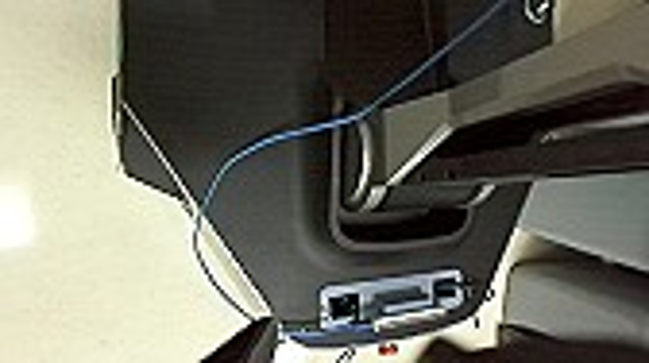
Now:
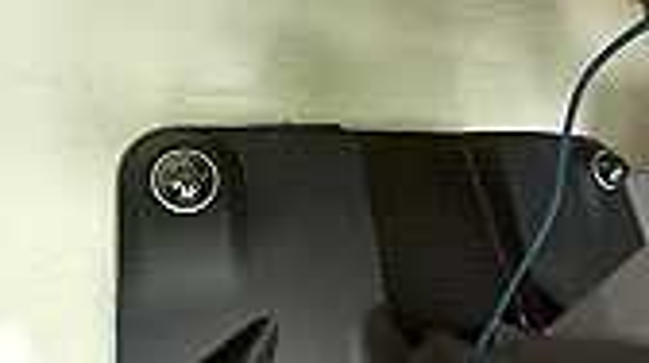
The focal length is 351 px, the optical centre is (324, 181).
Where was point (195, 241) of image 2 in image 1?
out of view
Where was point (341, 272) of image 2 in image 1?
[293, 31]
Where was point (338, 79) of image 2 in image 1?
out of view
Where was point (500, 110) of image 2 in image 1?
out of view
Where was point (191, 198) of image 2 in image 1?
out of view
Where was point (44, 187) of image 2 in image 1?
out of view
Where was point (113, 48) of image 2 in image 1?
out of view
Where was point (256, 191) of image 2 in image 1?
out of view
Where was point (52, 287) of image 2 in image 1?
[62, 61]
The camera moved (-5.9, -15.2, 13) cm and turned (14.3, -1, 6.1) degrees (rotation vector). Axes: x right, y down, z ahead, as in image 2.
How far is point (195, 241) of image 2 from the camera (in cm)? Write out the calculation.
In image 1: out of view, so can't triangulate
Estimated depth ~ 29.8 cm
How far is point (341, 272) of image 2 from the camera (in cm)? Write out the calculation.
In image 1: (293, 31)
Lens distortion: small
Corrected for the turn = (293, 31) rotated by (-14.3, 1, -6.1) degrees = (291, 130)
Disparity in y = 130 - 272 = -142 px
Pixels from centre = 130 - 181 = -51 px
Depth = (focal length * move down - pixels from centre * move ahead) / disparity = (351 * (-15.2) - (-51) * 13) / (-142) = (-5335.2 - (-663)) / (-142) = -4672.2 / (-142) = 32.9 cm
